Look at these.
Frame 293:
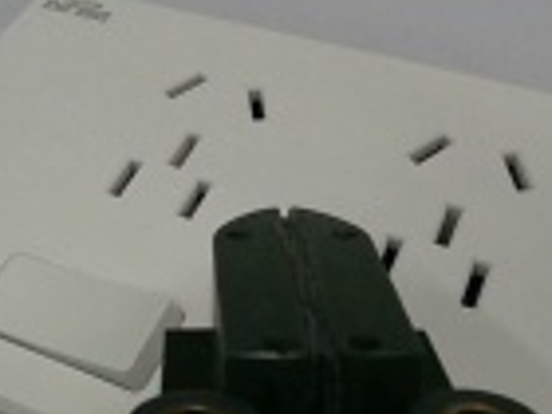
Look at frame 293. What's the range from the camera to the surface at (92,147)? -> Depth: 14.3 cm.
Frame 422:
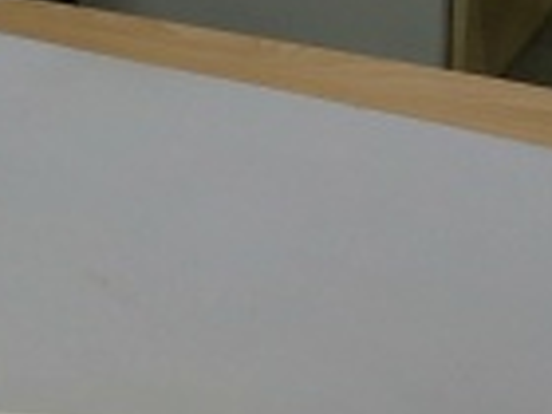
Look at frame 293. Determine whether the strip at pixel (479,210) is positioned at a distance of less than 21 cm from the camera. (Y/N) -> Y
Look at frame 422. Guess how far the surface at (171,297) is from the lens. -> 33.7 cm.
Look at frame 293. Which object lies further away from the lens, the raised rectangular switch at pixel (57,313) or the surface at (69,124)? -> The surface at (69,124) is farther.
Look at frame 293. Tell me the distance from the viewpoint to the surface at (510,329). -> That's 11.8 cm.
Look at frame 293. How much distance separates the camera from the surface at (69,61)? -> I'd say 15.8 cm.
